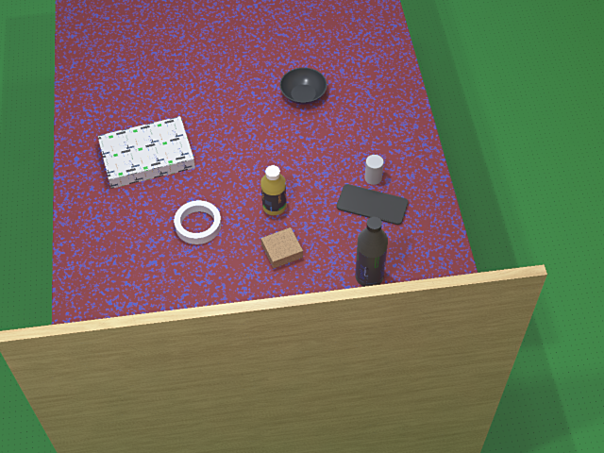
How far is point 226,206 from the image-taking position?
2.193m

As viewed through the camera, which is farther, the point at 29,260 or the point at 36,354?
the point at 29,260

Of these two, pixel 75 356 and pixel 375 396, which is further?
pixel 375 396

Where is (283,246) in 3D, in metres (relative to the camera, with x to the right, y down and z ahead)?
(-0.040, 0.044, 2.095)

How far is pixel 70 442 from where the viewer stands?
1.944 m

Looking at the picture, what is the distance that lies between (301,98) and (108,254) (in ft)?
2.025

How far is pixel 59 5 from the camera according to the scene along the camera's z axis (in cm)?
257.5

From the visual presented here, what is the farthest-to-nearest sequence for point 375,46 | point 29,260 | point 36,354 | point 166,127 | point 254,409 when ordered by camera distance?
1. point 29,260
2. point 375,46
3. point 166,127
4. point 254,409
5. point 36,354

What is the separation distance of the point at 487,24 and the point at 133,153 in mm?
1632

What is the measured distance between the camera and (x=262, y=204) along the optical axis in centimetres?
217.3

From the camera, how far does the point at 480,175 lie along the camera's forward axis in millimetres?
3002

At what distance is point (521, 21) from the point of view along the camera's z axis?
133.42 inches

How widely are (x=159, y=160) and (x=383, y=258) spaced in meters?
0.589

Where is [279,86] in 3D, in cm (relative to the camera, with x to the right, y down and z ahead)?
(-5.4, -34.0, 235.4)

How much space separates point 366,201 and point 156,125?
1.745ft

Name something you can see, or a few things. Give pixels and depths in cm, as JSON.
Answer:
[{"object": "phone", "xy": [372, 204], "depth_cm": 218.3}, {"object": "bottle", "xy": [371, 254], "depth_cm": 196.1}]

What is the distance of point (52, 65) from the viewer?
3283mm

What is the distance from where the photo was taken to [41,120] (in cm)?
314.3
